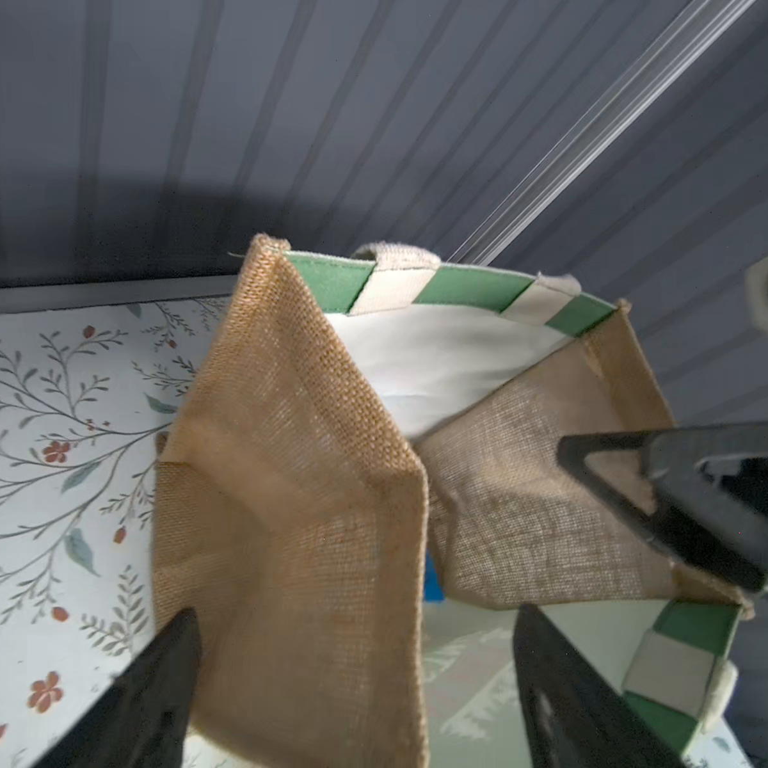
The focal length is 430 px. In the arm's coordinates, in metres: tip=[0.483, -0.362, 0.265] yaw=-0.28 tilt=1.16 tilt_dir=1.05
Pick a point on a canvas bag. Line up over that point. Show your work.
Canvas bag: pixel (292, 475)
Where the gripper would land: (164, 685)
Gap right in the image ≈ 0.011 m
Gap up in the image ≈ 0.068 m
Image right, in the arm's axes = (cos(yaw), sin(yaw)) = (cos(-0.28), sin(-0.28)) = (0.961, -0.276)
Image up, in the arm's axes = (-sin(yaw), cos(yaw)) = (0.276, 0.961)
Move = gap right · image right + gap up · image up = 0.011 · (0.961, -0.276) + 0.068 · (0.276, 0.961) = (0.029, 0.062) m
Goal = tip + move = (0.483, -0.362) + (0.029, 0.062) = (0.512, -0.300) m
Length of the move = √(0.029² + 0.062²) = 0.068 m
Lined up already (within 0.02 m)? 0.068 ≥ 0.02, so no
